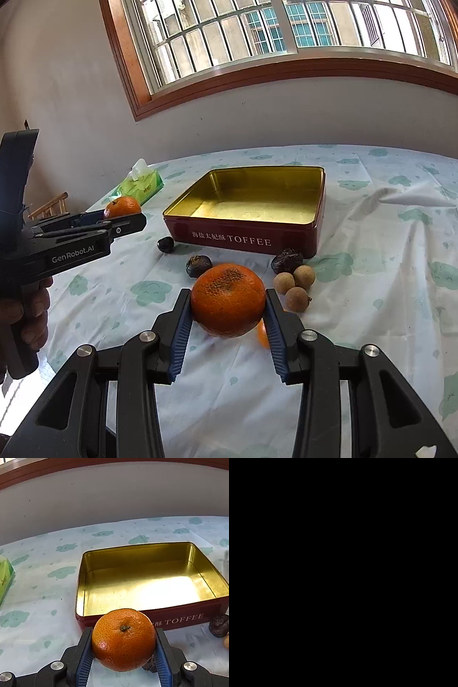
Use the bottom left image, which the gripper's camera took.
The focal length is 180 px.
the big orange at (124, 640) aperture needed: 3.9 cm
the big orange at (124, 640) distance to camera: 9.5 cm
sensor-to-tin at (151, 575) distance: 35.5 cm
